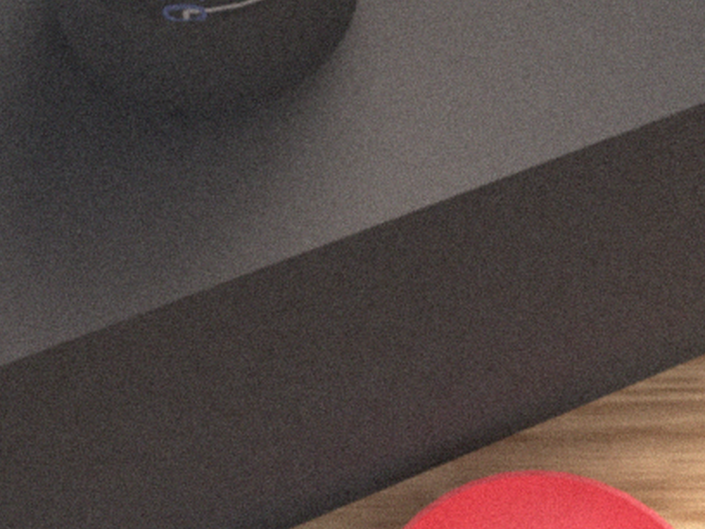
Q1. Report the depth value at the spot at pixel 37,68.
[A] 31.9 cm
[B] 51.1 cm
A1. [A] 31.9 cm

Q2. Report the depth value at the spot at pixel 69,249.
[A] 19.9 cm
[B] 13.4 cm
[C] 9.1 cm
[D] 29.5 cm
A2. [D] 29.5 cm

Q3. Report the depth value at the spot at pixel 636,441.
[A] 60.4 cm
[B] 15.5 cm
[C] 30.6 cm
A3. [A] 60.4 cm

Q4. Report the depth value at the spot at pixel 40,197.
[A] 134.5 cm
[B] 63.6 cm
[C] 30.1 cm
[D] 14.2 cm
A4. [C] 30.1 cm

Q5. Report the depth value at the spot at pixel 617,222.
[A] 37.5 cm
[B] 72.7 cm
[C] 10.0 cm
[D] 19.4 cm
A5. [A] 37.5 cm

Q6. Report the depth value at the spot at pixel 498,82.
[A] 66.3 cm
[B] 7.4 cm
[C] 15.4 cm
[D] 31.9 cm
A6. [D] 31.9 cm

Q7. How far back from the lens is the spot at pixel 401,199?
[A] 30.3 cm
[B] 152.3 cm
[C] 51.9 cm
[D] 88.9 cm
A7. [A] 30.3 cm

Q8. If I drew a straight line from the spot at pixel 40,197 to the spot at pixel 636,441, how long would it be?
[A] 85.9 cm
[B] 58.8 cm
[C] 40.2 cm
[D] 27.5 cm
A8. [C] 40.2 cm

